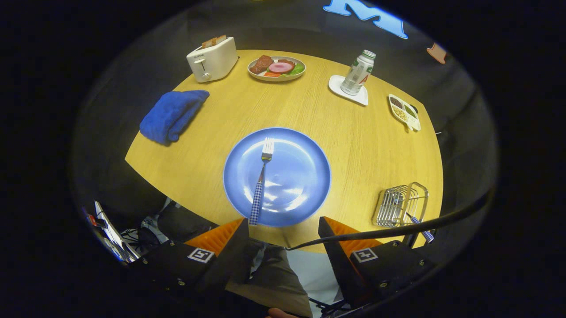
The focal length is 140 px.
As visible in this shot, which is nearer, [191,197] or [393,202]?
[393,202]

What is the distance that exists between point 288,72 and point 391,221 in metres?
0.552

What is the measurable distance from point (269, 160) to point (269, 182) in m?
0.050

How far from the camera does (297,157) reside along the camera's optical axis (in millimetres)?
290

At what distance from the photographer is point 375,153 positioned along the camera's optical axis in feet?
1.032

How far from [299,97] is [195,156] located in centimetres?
32.5

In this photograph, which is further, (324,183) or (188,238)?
(188,238)

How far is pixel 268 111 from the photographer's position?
34.1 centimetres

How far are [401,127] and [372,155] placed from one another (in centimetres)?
21.6

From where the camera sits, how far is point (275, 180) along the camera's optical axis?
273 millimetres

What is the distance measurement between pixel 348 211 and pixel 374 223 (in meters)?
0.075

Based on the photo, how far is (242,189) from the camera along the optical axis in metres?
0.260

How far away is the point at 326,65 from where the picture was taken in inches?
18.22

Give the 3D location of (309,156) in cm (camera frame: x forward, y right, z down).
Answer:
(29.0, 4.6, -2.0)

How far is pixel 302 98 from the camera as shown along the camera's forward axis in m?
0.364

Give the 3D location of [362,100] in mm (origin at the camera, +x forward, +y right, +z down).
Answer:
(371, 240, -233)

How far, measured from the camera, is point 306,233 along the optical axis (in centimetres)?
24.3

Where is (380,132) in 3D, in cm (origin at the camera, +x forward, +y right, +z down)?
(34.0, 26.6, -10.5)

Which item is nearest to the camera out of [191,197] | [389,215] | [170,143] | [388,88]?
[389,215]

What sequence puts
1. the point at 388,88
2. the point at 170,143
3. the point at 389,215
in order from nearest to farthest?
the point at 389,215, the point at 170,143, the point at 388,88

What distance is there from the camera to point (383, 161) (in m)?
0.308

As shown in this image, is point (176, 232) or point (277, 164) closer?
point (277, 164)

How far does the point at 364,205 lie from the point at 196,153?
398mm
